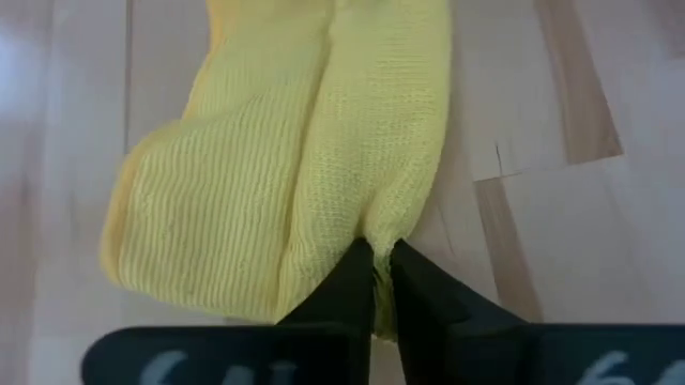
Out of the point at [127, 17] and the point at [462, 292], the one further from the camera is the point at [127, 17].
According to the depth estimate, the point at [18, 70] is 12.7 cm from the camera.
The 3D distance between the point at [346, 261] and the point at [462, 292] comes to 3.0 cm.
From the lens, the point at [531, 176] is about 8.7 cm away.
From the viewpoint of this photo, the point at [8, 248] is 11.9 cm away.
